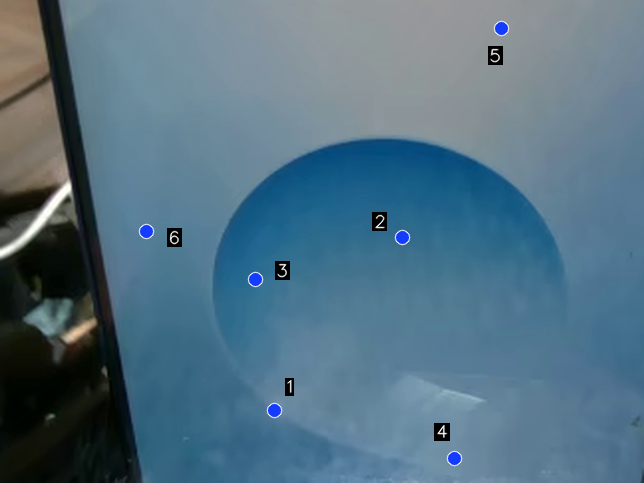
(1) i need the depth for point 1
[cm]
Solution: 8.9
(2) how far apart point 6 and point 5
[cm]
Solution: 4.8
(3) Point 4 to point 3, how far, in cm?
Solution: 3.7
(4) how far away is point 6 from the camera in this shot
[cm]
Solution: 8.1
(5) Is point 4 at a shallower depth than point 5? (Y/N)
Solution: N.
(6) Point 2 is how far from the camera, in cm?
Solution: 7.7
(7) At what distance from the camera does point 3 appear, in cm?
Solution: 8.1
